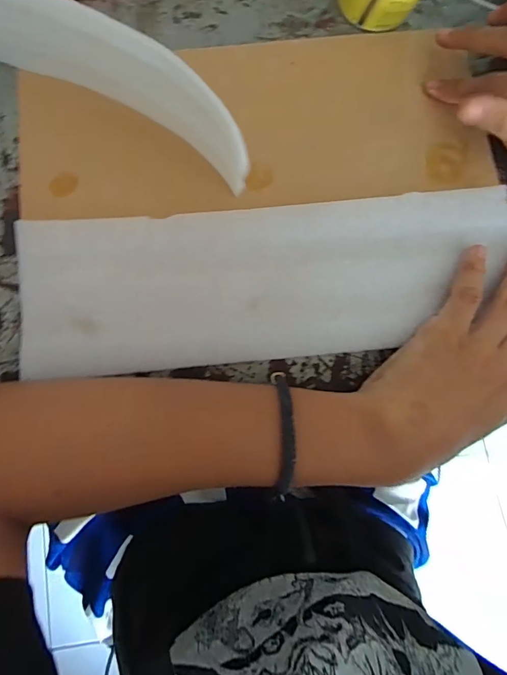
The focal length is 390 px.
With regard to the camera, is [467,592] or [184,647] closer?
[184,647]

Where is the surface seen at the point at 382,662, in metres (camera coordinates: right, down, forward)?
(0.077, 0.208, 0.341)

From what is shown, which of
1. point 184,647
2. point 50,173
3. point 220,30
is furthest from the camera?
point 184,647

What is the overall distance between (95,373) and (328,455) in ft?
0.482

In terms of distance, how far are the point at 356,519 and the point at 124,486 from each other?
1.189 ft

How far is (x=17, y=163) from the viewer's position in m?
0.240

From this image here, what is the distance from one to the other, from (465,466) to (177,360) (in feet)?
4.211

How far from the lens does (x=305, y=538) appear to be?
49.2 cm

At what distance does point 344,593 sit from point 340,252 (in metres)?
0.278

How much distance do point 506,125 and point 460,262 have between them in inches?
3.53

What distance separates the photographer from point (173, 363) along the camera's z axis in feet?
0.879

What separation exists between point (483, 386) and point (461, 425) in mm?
33

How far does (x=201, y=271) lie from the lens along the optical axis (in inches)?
10.27

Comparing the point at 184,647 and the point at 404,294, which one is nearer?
the point at 404,294

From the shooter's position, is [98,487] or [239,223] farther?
[239,223]

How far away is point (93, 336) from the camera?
0.252 meters

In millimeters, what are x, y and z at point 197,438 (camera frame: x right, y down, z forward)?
(-35, 52, 234)

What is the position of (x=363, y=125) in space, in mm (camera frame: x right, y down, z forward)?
(82, -167, 295)

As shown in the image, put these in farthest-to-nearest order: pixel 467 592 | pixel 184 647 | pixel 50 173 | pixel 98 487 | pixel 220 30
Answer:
pixel 467 592, pixel 184 647, pixel 220 30, pixel 50 173, pixel 98 487

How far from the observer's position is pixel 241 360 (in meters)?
0.275

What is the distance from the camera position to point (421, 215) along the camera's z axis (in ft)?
0.932

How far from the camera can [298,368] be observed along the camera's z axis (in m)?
0.287

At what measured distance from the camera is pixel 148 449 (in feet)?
0.742
